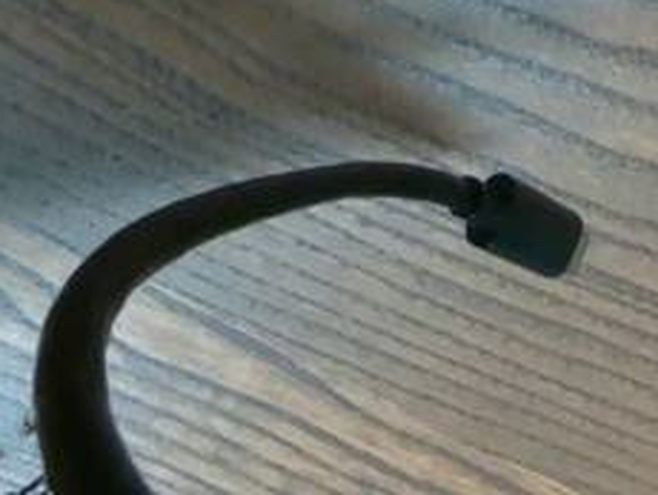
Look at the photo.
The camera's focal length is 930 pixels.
breadth of the black plug: 1.7 centimeters
distance camera to the black plug: 19.9 centimeters
